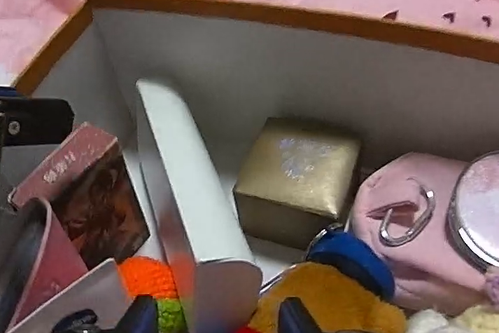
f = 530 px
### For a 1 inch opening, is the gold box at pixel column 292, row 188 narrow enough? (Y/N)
N

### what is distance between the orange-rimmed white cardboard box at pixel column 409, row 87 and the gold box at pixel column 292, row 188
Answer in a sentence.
The real-world distance between the orange-rimmed white cardboard box at pixel column 409, row 87 and the gold box at pixel column 292, row 188 is approximately 3.2 inches.

